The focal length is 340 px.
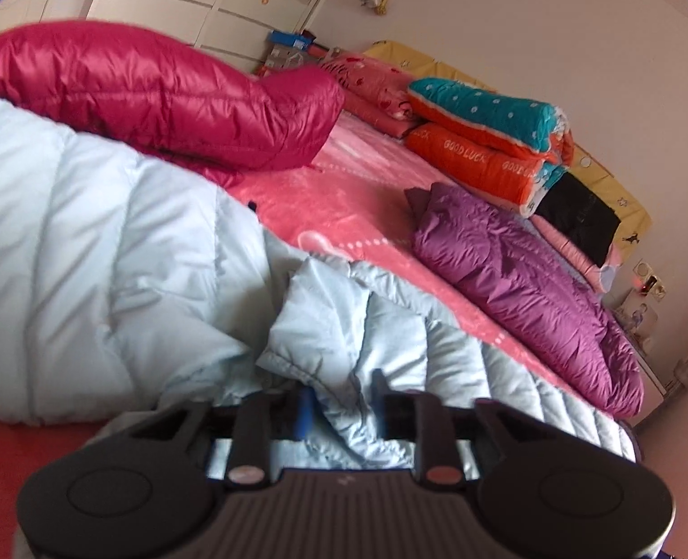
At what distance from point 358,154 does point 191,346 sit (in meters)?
0.680

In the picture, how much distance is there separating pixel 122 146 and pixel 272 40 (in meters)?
2.496

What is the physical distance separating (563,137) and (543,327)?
3.914 feet

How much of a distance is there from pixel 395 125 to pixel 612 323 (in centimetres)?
115.6

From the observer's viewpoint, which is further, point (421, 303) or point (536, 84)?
point (536, 84)

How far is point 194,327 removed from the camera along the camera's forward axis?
11.3 cm

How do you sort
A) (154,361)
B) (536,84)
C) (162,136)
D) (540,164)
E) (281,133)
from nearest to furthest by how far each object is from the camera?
(154,361)
(162,136)
(281,133)
(540,164)
(536,84)

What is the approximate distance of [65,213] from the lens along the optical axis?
10.9 centimetres

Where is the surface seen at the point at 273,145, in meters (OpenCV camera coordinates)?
(-0.056, -0.108, 0.249)

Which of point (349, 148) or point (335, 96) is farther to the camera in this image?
point (349, 148)

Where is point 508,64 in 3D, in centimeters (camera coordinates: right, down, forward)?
(89.2, -120.3, 139.9)

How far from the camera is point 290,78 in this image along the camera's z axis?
252 mm

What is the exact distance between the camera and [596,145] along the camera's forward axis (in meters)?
1.230

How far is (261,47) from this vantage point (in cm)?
200.6

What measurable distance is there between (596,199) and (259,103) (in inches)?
56.75

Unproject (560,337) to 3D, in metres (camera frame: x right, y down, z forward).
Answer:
(0.275, 0.069, 0.358)

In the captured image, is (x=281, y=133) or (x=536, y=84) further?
(x=536, y=84)

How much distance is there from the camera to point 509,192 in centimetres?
105.1

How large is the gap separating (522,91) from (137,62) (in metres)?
1.878

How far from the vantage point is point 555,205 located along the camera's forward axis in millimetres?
1091

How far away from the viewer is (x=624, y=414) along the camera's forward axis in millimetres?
356

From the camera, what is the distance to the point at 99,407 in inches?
3.58

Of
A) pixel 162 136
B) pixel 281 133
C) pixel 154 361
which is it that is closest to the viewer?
pixel 154 361
